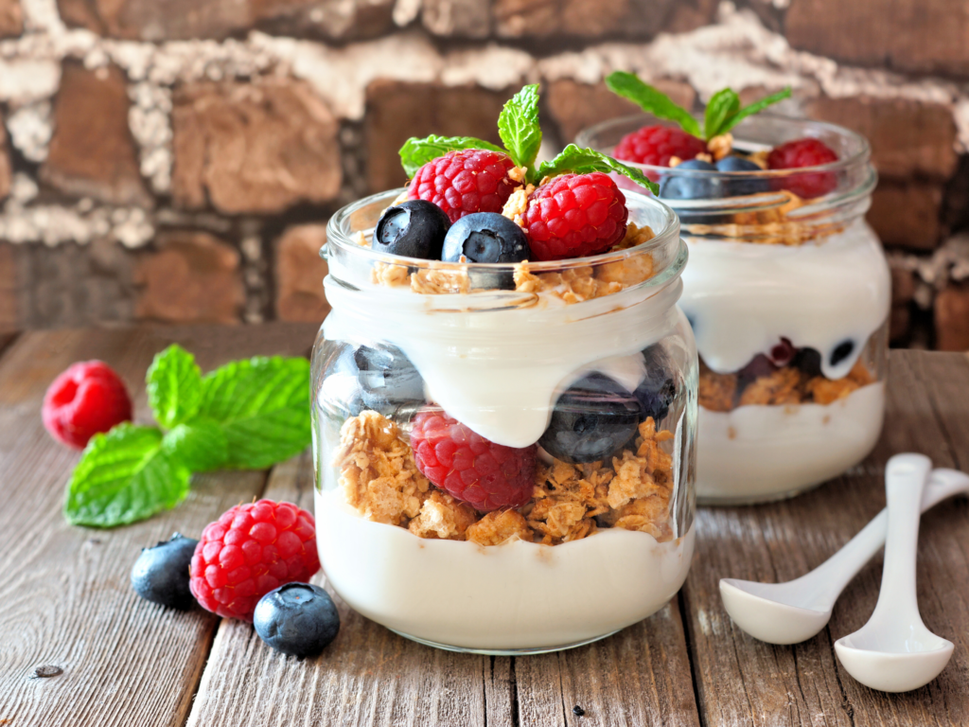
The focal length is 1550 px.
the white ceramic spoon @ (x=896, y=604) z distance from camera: 31.9 centimeters.
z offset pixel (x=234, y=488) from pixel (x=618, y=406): 9.3 centimeters.
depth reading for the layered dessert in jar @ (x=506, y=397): 29.3 centimeters.
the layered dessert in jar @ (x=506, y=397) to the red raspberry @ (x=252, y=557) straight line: 7.0 centimeters.
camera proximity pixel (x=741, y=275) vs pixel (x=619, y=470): Pixel (x=619, y=470).
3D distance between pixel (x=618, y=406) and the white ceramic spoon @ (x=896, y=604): 7.5 centimeters.
